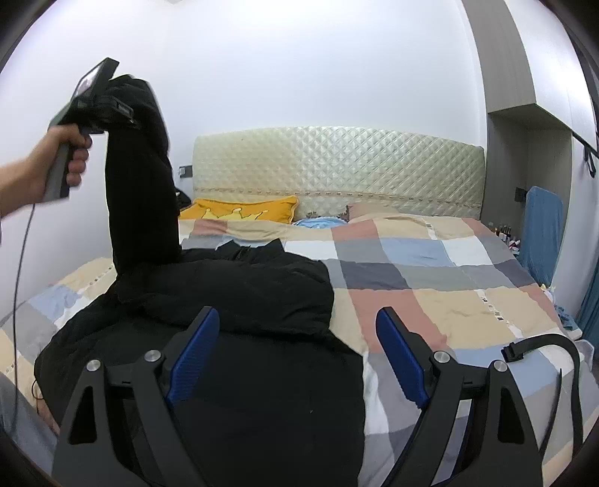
Compare the depth of point 369,360 and point 340,273; which is closer to the camera? Tell me briefly.
Point 369,360 is nearer.

If I'm looking through this camera, how far away is point 296,186, in cm? No need to be exact. Tell me briefly.
The camera is 123cm from point 296,186.

Point 333,396 — depth, in cm? No need to be exact. Tell me briefly.
Roughly 26cm.

Could you estimate how far point 322,285 is from the camera, in cm? No need to be exact. Tell me briefly.
45cm or so.

Determine the distance from point 369,360 to point 322,285. Give it in cm. No need to be exact. Tell me briefly.
They're about 17cm apart.

What is the Euclidean distance between point 333,396 and point 201,296, in cm? No need to be exact. Tell me briefly.
Estimated: 29cm.

